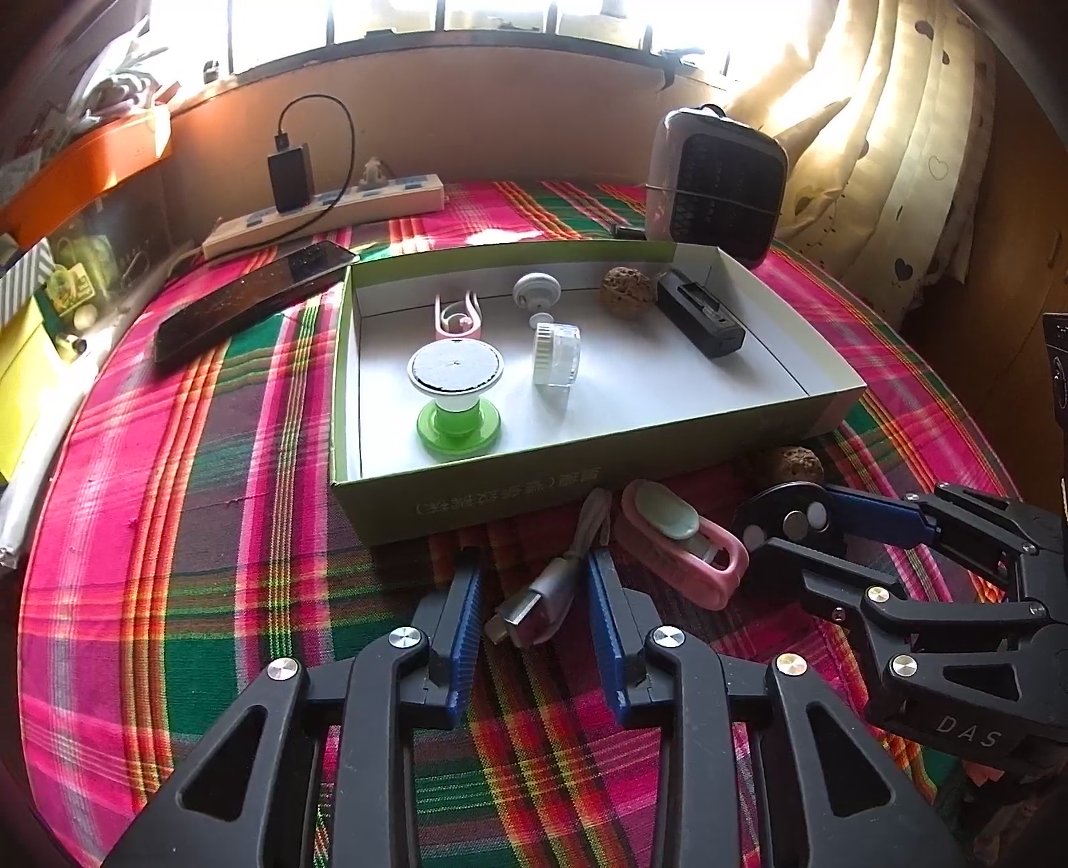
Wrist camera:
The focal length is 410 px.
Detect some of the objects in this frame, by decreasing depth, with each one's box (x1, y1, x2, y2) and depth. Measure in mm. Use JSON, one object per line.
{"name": "white power strip", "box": [203, 174, 445, 260], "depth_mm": 323}
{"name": "black power adapter", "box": [268, 132, 314, 213], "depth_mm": 269}
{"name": "black plastic part", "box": [656, 268, 746, 359], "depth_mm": 208}
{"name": "white plastic hook", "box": [513, 272, 562, 328], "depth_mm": 206}
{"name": "black smartphone", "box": [154, 241, 358, 369], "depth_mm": 199}
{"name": "pink plastic clip", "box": [435, 291, 482, 340], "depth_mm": 185}
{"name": "green cardboard box", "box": [330, 241, 865, 545], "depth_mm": 183}
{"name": "clear plastic container", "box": [533, 322, 581, 387], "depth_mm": 164}
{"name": "green and white holder", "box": [407, 338, 504, 458], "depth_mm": 149}
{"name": "pink plastic clip", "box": [616, 480, 749, 611], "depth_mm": 116}
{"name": "white USB cable", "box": [484, 488, 611, 648], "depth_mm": 108}

